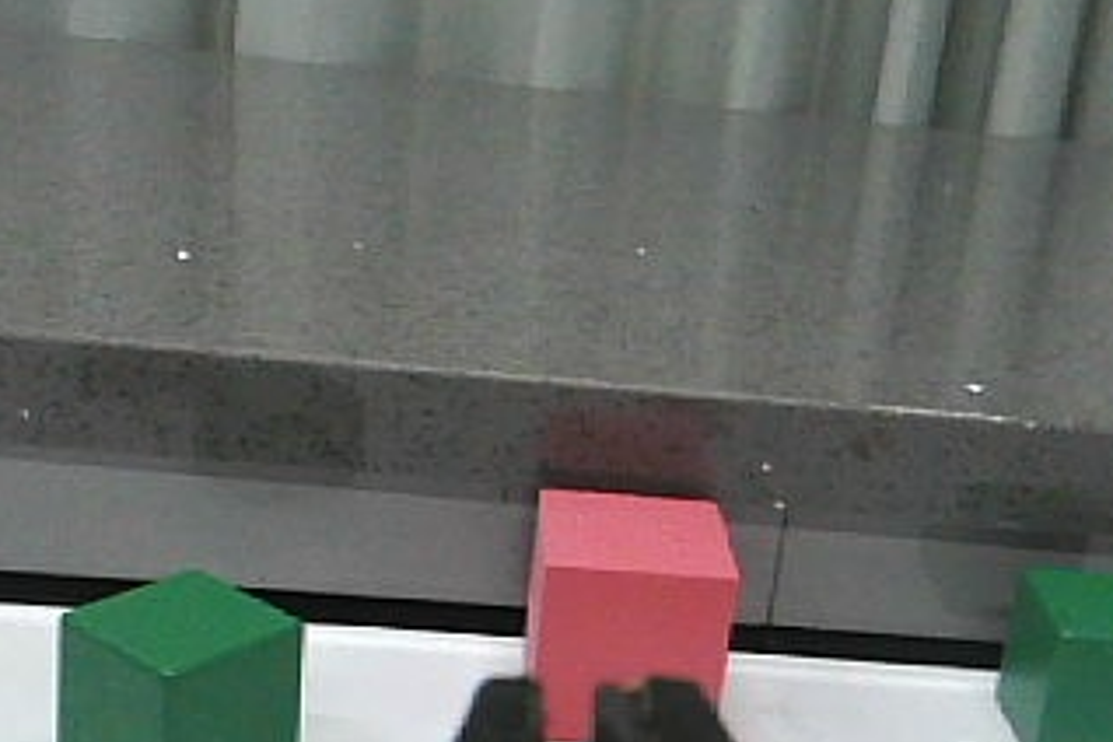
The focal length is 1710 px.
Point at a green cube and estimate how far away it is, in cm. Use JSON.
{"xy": [180, 666], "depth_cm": 44.7}
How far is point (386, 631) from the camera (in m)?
0.582
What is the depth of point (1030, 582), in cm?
56.2
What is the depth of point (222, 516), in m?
0.575
